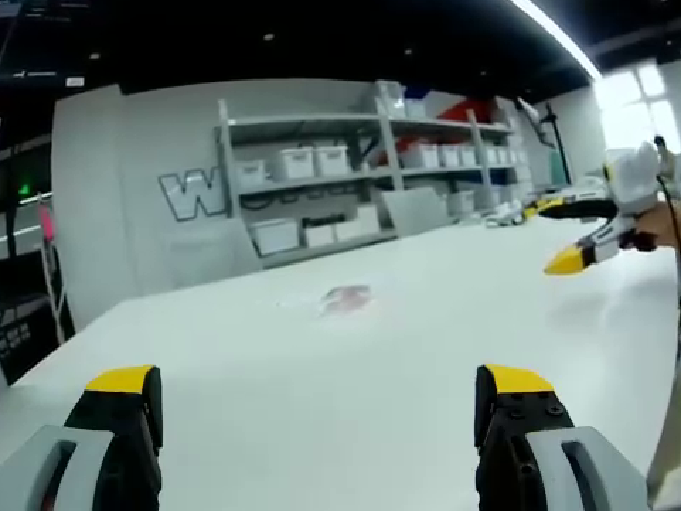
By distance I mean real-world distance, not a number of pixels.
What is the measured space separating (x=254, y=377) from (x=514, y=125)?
5581 millimetres

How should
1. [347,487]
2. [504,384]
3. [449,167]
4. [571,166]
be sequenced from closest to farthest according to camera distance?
[504,384] → [347,487] → [449,167] → [571,166]

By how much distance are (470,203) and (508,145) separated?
71.50 inches

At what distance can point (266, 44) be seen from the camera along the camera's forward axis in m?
2.407

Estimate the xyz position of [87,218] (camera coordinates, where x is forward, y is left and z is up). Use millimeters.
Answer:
(1944, 2227, 294)

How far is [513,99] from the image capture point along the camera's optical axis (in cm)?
452.3

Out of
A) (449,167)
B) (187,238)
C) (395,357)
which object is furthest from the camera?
(449,167)

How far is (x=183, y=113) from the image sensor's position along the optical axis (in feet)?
8.215

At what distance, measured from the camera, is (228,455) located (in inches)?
6.61

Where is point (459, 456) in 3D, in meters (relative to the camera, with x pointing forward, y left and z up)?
(0.139, -0.072, -0.119)

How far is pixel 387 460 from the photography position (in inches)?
5.98

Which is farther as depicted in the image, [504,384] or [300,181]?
[300,181]

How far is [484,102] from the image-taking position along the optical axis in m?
4.644

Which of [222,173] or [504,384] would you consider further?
[222,173]

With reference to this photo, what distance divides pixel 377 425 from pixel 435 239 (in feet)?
3.463

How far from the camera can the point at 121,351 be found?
0.390 metres

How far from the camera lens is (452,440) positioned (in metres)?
0.155

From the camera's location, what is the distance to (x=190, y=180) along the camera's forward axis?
2.569 meters

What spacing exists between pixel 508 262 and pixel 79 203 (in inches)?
118.62

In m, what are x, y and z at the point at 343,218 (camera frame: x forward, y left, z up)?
(3.315, -0.032, 0.406)

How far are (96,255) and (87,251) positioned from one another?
110 millimetres

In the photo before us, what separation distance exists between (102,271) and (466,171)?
4566mm

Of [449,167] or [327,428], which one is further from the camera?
[449,167]
